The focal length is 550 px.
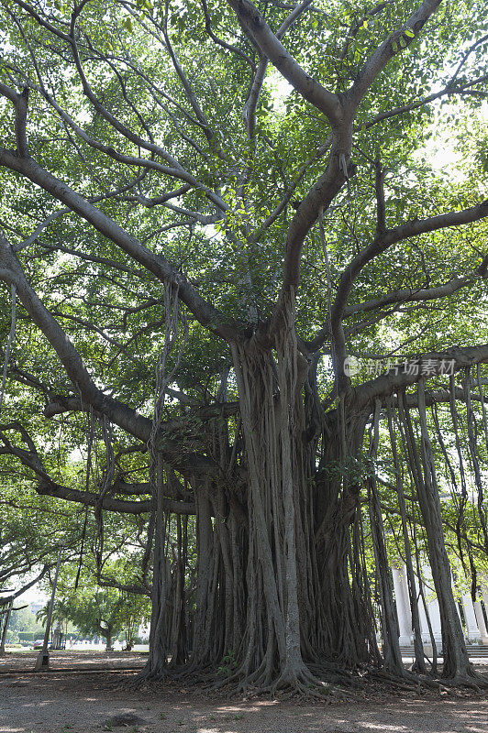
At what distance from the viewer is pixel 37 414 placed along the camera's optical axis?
7969 millimetres

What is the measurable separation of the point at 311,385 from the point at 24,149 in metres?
3.56

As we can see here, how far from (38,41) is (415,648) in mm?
7099

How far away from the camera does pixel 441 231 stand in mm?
6363

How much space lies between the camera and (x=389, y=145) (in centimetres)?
559

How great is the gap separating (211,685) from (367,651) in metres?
1.61

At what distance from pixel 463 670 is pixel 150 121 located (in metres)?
7.05

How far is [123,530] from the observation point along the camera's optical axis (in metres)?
13.5

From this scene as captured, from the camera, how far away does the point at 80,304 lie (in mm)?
7727

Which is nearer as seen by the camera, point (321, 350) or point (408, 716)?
point (408, 716)

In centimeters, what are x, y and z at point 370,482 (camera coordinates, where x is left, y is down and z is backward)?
(-123, 113, -541)

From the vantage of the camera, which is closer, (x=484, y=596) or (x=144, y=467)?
(x=144, y=467)

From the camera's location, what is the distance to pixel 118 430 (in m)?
7.95

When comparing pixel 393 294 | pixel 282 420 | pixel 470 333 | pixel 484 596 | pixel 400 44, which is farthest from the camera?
pixel 484 596

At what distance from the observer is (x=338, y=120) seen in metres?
3.08

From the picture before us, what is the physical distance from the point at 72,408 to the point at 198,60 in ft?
16.0

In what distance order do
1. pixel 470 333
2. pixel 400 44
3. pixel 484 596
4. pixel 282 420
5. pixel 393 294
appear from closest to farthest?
pixel 400 44 → pixel 282 420 → pixel 393 294 → pixel 470 333 → pixel 484 596

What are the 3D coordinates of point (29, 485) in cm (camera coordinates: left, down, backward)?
(412, 228, -1066)

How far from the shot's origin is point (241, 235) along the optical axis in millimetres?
6590

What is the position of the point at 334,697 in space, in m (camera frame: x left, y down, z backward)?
(-0.61, 2.25, -3.77)

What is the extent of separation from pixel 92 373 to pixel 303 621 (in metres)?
4.47

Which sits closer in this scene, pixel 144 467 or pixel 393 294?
pixel 393 294

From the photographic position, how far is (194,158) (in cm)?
721
